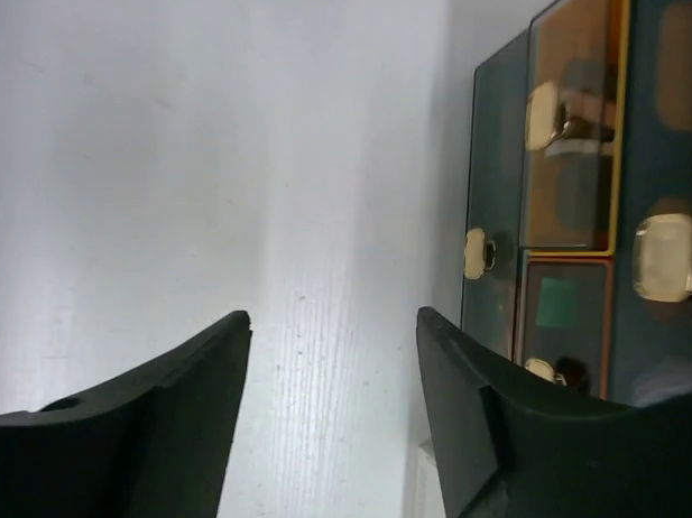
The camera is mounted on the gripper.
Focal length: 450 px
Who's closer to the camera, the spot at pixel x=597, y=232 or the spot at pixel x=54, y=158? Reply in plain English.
The spot at pixel x=597, y=232 is nearer the lens.
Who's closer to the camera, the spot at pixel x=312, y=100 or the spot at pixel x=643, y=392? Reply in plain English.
The spot at pixel x=643, y=392 is nearer the lens.
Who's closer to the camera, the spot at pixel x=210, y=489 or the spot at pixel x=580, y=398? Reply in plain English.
The spot at pixel x=580, y=398 is nearer the lens.
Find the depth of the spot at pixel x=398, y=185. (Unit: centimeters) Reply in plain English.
The depth is 36.7 cm.
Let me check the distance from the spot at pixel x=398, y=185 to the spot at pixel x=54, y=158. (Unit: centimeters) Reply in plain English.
Just about 25.2 cm.
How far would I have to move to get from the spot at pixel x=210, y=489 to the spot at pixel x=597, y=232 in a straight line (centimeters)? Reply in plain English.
Best guess: 23.1 cm.
